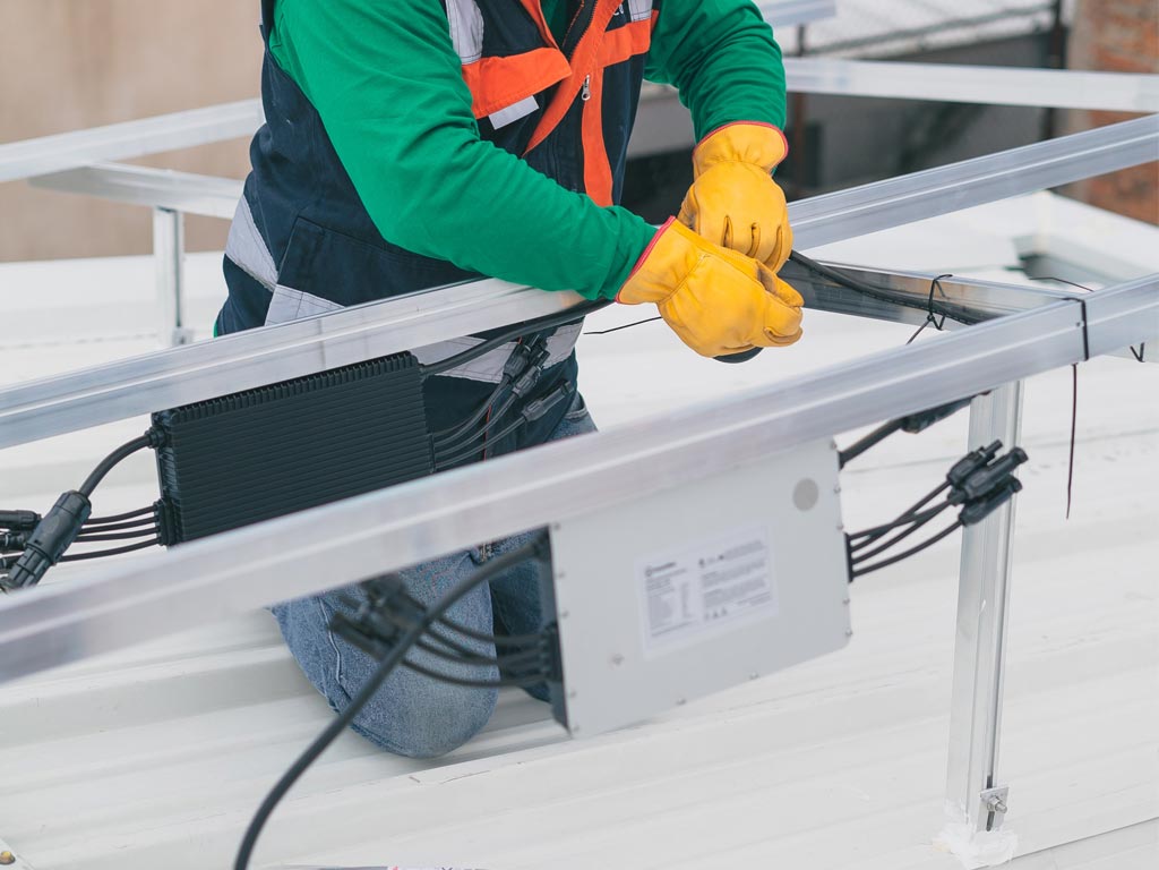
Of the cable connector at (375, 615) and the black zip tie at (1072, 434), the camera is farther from the black zip tie.
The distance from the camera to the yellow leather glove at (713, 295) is 213 cm.
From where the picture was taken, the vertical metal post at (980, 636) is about 208 cm away.
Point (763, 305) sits 215 cm from the camera.
